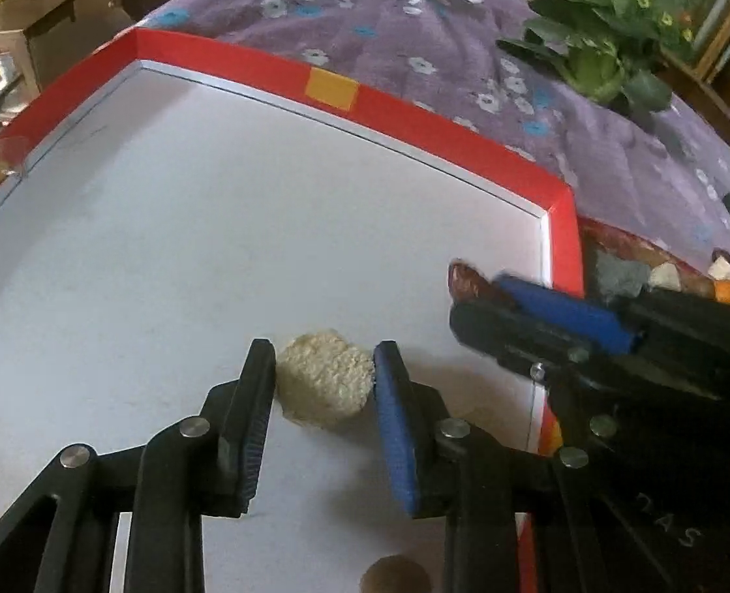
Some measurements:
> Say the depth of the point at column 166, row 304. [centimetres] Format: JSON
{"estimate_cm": 13.0}
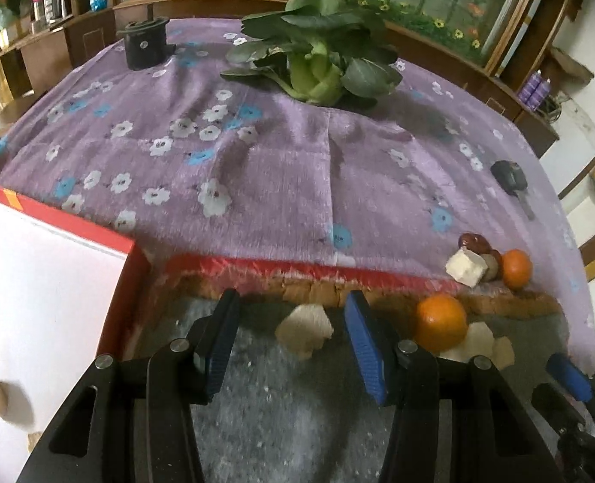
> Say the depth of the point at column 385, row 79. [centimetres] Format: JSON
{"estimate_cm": 18.6}
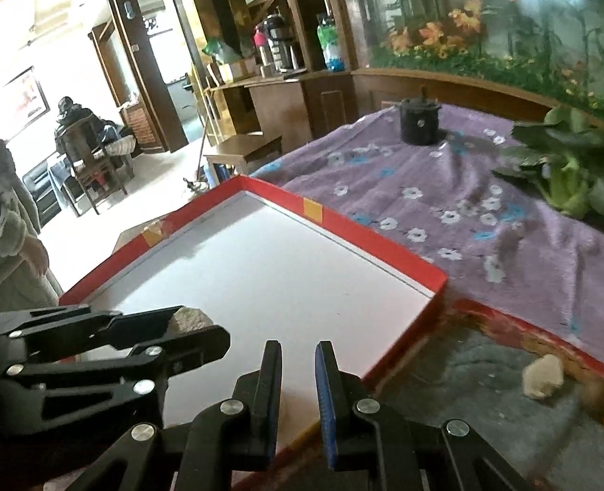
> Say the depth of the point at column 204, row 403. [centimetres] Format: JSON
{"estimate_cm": 15.7}
